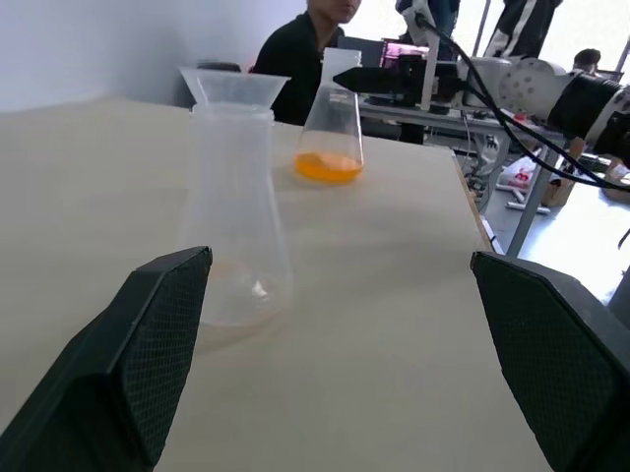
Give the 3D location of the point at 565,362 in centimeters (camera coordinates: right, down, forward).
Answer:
(4.3, 2.1, 6.5)

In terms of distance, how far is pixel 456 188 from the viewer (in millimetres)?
583

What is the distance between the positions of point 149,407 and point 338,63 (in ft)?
1.421

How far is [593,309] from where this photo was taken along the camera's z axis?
0.216 feet

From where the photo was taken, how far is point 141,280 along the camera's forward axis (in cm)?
7.2

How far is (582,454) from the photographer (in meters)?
0.061

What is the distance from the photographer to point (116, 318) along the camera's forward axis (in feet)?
0.206

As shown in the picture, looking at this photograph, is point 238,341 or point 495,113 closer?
point 238,341

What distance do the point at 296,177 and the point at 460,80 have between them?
0.237m

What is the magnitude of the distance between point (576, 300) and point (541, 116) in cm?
42.2

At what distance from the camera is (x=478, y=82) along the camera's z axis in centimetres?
41.2

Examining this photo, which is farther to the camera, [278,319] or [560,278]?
[278,319]

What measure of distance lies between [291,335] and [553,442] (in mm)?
197

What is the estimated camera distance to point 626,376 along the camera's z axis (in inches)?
2.17

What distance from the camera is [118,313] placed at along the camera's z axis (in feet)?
0.209

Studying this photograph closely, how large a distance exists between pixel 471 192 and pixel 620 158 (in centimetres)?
20.0

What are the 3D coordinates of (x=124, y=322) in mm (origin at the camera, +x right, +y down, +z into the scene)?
(-30, 14, 62)

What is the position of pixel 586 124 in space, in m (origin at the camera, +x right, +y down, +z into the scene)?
(0.270, -0.113, 0.380)

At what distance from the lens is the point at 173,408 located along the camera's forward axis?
0.248 feet

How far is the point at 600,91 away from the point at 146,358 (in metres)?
0.462

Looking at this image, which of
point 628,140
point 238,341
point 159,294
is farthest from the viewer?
point 628,140

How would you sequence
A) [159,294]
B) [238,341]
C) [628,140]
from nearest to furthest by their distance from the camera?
1. [159,294]
2. [238,341]
3. [628,140]

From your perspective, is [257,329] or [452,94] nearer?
[257,329]
